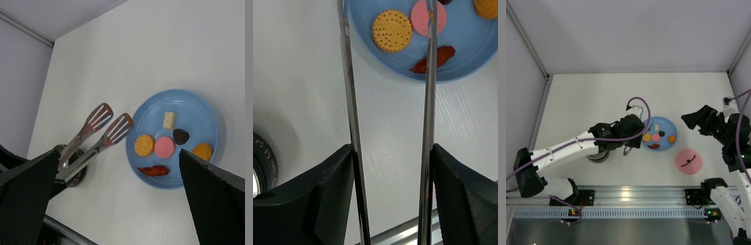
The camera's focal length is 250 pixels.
How far in front of the tool tip does the red-brown strip at column 444, row 54 sit along the tool axis, ignoring sideways offset?
1) 5.7 centimeters
2) 16.3 centimeters
3) 3.3 centimeters
4) 9.6 centimeters
2) 16.3 centimeters
After a 30 centimeters push forward along its pointing axis, is the end effector still shy of the pink disc at column 419, row 17?
1) No
2) Yes
1) No
If the gripper moves 30 centimeters in the direction it points, is it still short of the orange biscuit at column 391, row 29, or not?
1) No
2) Yes
1) No
Does the extended centerline of the gripper come within 2 centimeters of the pink disc at column 419, row 17?
1) Yes
2) No
2) No
Which direction and how far sideways to align the fingertips with the red-brown strip at column 444, row 54?
1) 6.2 centimeters to the left
2) 6.2 centimeters to the right
2) 6.2 centimeters to the right
